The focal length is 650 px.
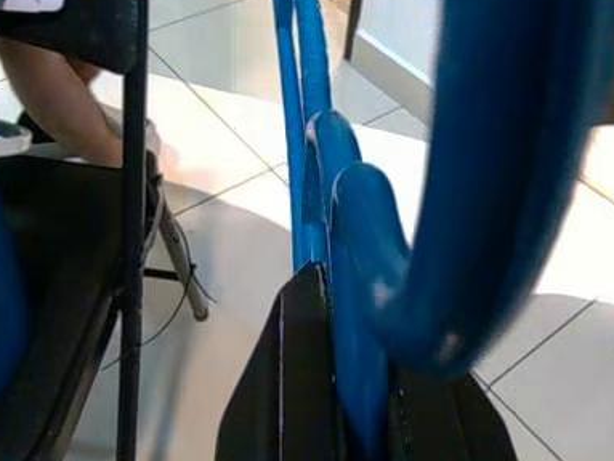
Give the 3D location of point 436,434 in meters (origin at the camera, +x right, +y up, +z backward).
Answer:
(0.014, -0.021, -0.069)

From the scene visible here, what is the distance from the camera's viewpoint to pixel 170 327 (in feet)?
3.35

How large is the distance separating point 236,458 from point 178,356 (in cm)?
95.7

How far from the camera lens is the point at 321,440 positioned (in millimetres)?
67

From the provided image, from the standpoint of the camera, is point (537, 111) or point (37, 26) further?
point (37, 26)

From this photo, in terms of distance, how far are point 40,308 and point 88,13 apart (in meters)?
0.28

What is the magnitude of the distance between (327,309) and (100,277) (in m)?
0.59

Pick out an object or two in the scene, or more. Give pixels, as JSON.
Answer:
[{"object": "blue plastic hanger", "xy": [526, 63]}]

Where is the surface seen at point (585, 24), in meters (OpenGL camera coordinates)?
(0.022, 0.016, -0.050)

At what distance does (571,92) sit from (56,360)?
597 mm

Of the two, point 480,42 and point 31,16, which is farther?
point 31,16

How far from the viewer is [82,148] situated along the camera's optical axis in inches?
33.54

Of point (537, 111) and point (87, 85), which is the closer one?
point (537, 111)

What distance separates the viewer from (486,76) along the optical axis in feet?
0.16

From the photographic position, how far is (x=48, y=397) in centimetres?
55.7

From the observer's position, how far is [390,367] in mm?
72

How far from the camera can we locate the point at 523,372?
100.3 centimetres

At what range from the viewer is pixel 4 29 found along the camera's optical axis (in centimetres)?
54.6
